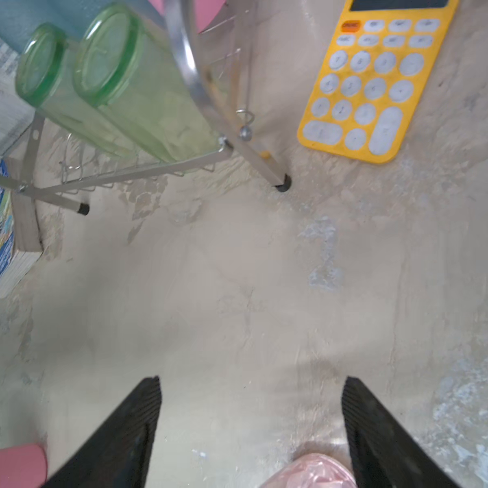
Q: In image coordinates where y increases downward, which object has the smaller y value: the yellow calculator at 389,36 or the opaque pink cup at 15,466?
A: the yellow calculator
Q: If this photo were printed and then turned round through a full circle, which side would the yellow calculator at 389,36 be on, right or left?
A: right
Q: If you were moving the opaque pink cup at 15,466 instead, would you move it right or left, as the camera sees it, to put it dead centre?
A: right
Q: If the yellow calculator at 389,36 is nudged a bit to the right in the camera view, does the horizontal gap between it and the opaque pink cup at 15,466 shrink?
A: no
